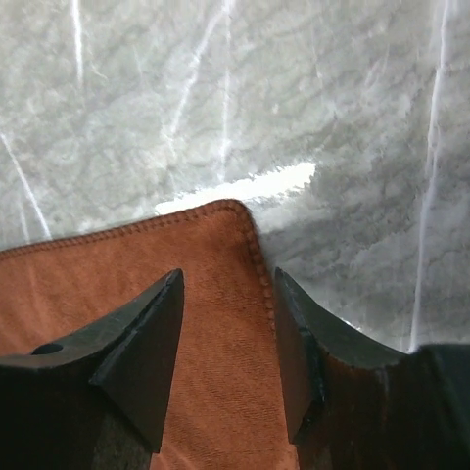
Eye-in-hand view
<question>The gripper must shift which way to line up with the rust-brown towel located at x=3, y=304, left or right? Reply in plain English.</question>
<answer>To bring the tool in line with the rust-brown towel located at x=3, y=304, nudge it left.</answer>
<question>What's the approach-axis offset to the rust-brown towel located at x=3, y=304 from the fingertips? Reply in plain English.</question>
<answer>Along the tool axis, the rust-brown towel located at x=3, y=304 sits beyond the tool tip by 34mm.</answer>
